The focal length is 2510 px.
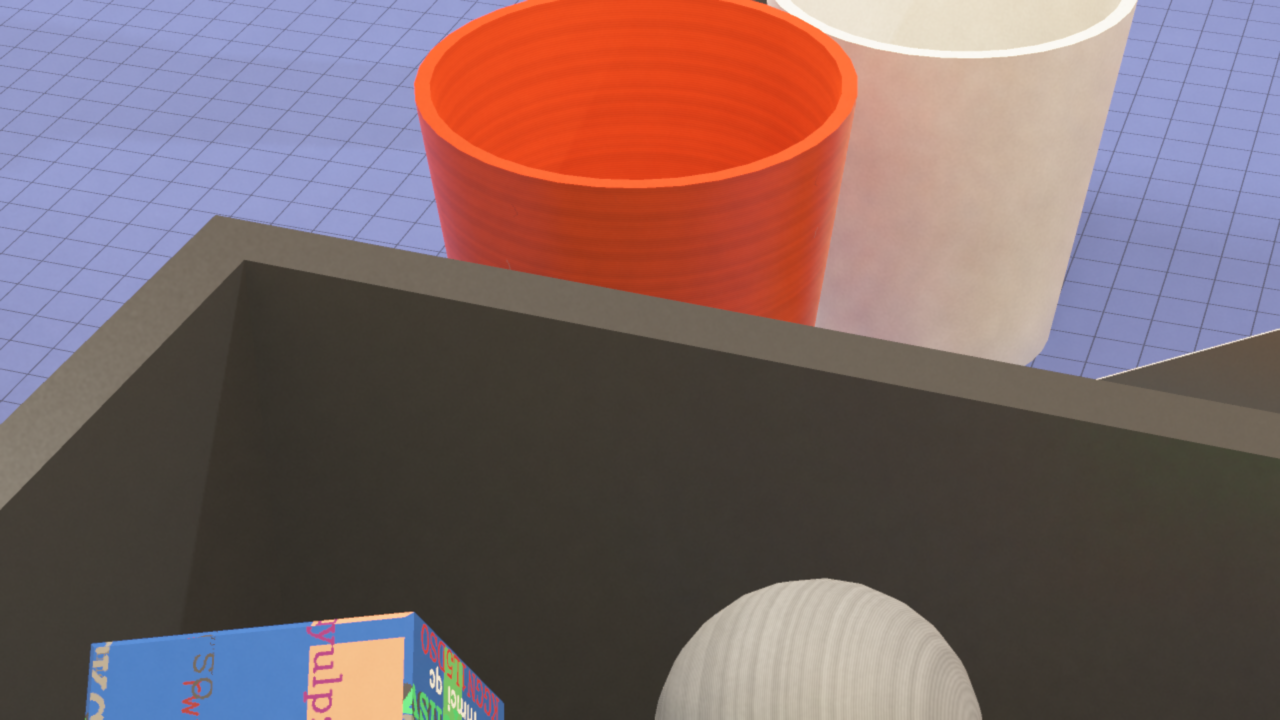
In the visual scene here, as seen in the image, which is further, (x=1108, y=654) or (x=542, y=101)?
(x=542, y=101)

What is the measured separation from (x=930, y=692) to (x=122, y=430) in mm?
127

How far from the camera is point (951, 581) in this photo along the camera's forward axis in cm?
37.6

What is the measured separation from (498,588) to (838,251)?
7.05 inches

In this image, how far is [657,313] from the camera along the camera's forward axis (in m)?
0.38

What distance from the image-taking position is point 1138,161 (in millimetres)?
666

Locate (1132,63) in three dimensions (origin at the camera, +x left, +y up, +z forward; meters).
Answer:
(-0.140, 0.084, 0.714)

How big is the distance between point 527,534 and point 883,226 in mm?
175

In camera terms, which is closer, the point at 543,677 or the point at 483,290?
the point at 483,290

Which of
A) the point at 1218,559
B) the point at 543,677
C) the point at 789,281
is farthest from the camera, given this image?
the point at 789,281

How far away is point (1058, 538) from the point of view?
365 mm

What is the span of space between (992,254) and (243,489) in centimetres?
20.8

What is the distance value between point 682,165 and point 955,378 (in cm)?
17.8

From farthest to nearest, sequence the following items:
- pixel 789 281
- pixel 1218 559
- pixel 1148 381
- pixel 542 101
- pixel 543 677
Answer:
pixel 1148 381
pixel 542 101
pixel 789 281
pixel 543 677
pixel 1218 559

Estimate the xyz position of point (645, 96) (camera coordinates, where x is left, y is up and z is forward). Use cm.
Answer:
(-0.1, 5.5, 52.5)

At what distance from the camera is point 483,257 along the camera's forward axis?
47.3 cm

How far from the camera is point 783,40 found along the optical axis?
1.660ft

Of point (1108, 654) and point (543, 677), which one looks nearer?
point (1108, 654)

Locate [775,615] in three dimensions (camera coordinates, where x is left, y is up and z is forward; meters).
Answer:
(-0.017, -0.032, 0.317)

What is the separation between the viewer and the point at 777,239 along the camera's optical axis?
1.530ft

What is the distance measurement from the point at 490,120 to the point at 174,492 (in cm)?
15.1

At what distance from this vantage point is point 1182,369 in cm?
56.7

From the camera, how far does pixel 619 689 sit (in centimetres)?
41.2
